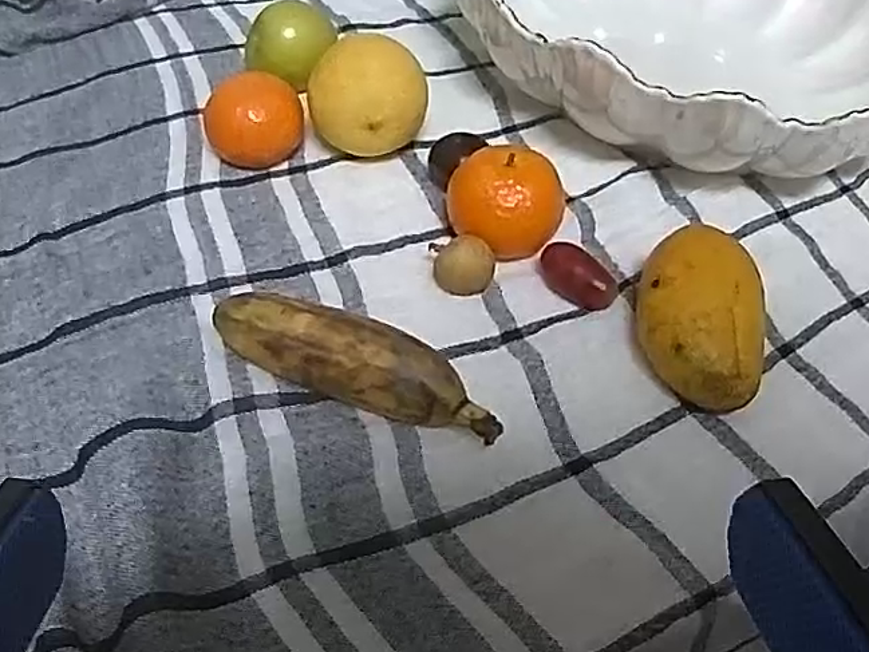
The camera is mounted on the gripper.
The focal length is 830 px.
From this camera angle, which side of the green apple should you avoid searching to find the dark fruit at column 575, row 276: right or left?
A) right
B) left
B
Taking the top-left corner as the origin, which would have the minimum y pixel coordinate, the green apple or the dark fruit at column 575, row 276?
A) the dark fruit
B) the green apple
B
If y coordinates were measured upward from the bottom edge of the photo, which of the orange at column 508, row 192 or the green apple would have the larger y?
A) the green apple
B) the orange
A
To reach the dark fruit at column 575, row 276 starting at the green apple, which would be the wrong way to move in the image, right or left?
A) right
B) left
B
